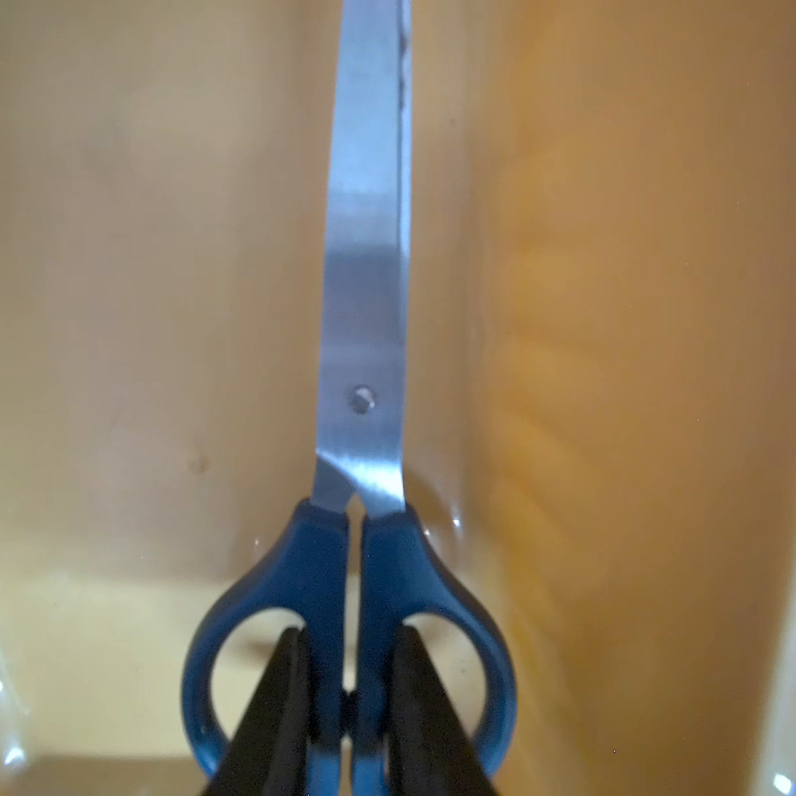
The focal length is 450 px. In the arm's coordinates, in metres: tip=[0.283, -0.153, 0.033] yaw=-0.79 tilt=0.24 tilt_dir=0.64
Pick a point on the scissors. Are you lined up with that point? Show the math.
Scissors: pixel (295, 578)
Spot straight below the gripper: (351, 648)
Gap right in the image ≈ -0.011 m
Gap up in the image ≈ 0.020 m
Image right, in the arm's axes = (cos(yaw), sin(yaw)) = (cos(-0.79), sin(-0.79)) = (0.704, -0.710)
Image up, in the arm's axes = (-sin(yaw), cos(yaw)) = (0.710, 0.704)
Move = gap right × image right + gap up × image up = -0.011 × (0.704, -0.710) + 0.020 × (0.710, 0.704) = (0.006, 0.022) m
Goal = tip + move = (0.283, -0.153) + (0.006, 0.022) = (0.289, -0.131) m
Distance to move = √(0.006² + 0.022²) = 0.023 m
Lined up (within 0.02 m)? 0.023 ≥ 0.02, so no
